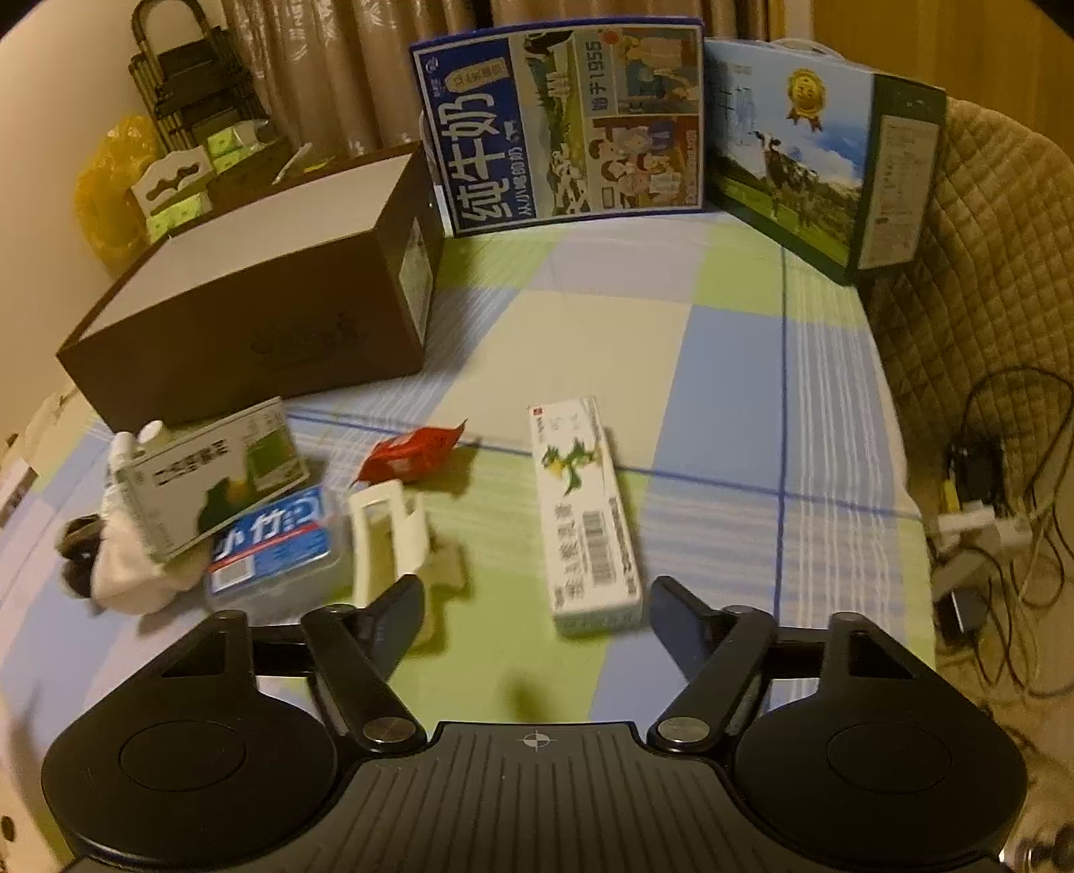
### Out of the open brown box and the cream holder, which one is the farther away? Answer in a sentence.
That's the open brown box.

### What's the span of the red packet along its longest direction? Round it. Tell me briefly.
About 6 cm.

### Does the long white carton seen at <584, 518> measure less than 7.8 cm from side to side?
yes

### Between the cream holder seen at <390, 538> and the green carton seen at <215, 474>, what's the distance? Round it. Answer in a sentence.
The distance is about 11 cm.

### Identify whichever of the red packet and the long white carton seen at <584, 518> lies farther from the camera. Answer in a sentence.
The red packet sits farther back.

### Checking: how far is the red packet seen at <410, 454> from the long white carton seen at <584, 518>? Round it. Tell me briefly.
Estimated: 11 cm.

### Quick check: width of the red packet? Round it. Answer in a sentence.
I'd estimate 3 cm.

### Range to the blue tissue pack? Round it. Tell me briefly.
Around 24 cm.

